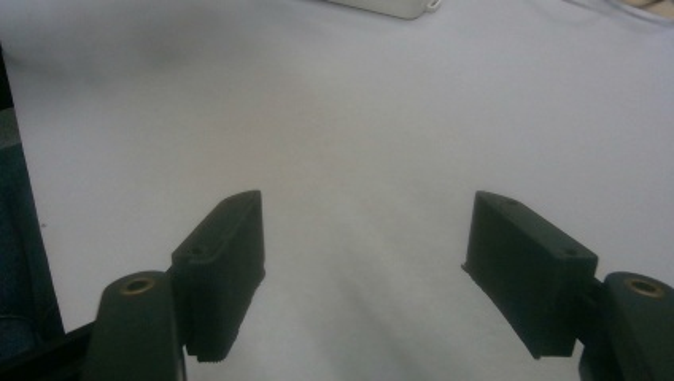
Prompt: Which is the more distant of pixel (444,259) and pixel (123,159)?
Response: pixel (123,159)

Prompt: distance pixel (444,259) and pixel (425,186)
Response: 4.7 cm

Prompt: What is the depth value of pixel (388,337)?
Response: 15.5 cm

